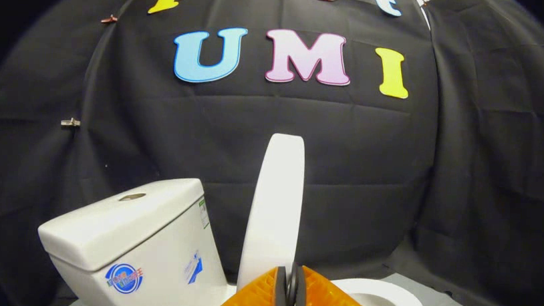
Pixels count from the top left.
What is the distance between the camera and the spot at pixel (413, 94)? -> 88.6 centimetres
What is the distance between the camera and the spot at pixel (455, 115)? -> 81.9 centimetres
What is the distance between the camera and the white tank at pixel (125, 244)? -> 15.1 centimetres
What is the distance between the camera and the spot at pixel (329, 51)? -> 83.9 centimetres
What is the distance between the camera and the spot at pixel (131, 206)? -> 19.7 centimetres
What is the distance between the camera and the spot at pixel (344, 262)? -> 91.5 centimetres
